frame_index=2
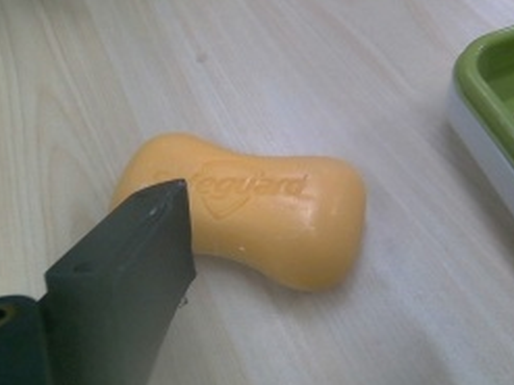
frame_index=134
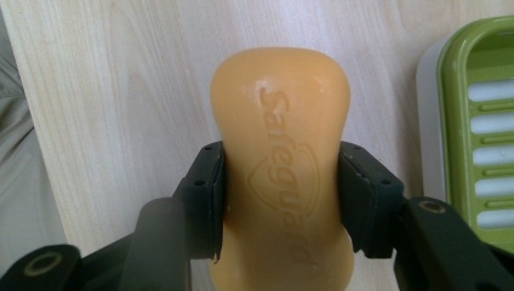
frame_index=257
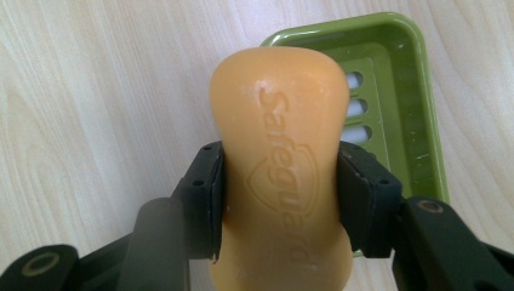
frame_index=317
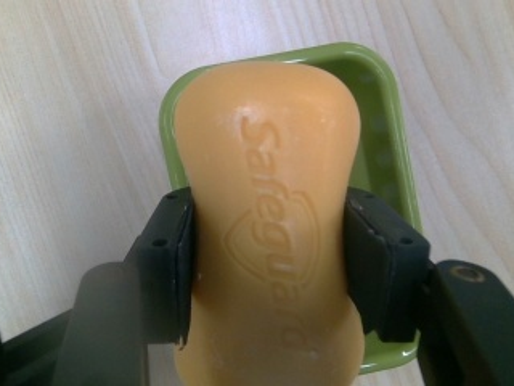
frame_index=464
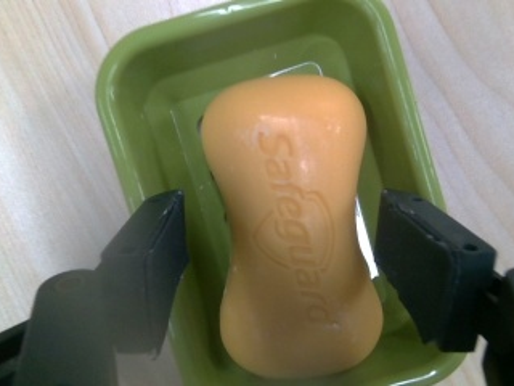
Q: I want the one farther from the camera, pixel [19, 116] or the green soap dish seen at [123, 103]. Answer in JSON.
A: {"answer": "pixel [19, 116]"}
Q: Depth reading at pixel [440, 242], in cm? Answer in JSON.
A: {"answer_cm": 7.1}
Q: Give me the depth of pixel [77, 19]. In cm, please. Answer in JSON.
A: {"answer_cm": 13.5}
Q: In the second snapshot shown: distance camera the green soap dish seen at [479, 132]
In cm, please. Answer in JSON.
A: {"answer_cm": 14.0}
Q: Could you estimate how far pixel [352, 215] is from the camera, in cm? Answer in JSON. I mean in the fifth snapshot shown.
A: {"answer_cm": 8.5}
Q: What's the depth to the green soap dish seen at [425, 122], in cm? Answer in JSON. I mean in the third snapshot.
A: {"answer_cm": 14.1}
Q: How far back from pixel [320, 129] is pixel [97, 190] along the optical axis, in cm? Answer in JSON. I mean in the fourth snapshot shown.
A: {"answer_cm": 8.2}
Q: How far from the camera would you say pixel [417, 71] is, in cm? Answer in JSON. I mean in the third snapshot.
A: {"answer_cm": 14.0}
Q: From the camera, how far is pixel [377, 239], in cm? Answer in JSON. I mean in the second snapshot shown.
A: {"answer_cm": 7.1}
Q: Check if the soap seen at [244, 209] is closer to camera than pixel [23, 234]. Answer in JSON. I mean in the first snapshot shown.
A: {"answer": true}
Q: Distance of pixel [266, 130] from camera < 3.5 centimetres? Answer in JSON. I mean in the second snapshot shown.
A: {"answer": false}
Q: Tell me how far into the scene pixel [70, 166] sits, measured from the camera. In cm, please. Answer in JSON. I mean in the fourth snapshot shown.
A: {"answer_cm": 15.9}
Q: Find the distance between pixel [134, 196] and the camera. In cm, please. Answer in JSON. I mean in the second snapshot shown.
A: {"answer_cm": 16.4}
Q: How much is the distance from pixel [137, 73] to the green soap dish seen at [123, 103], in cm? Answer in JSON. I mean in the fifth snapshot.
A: {"answer_cm": 1.1}
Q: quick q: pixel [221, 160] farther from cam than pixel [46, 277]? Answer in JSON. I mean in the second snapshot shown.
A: {"answer": true}
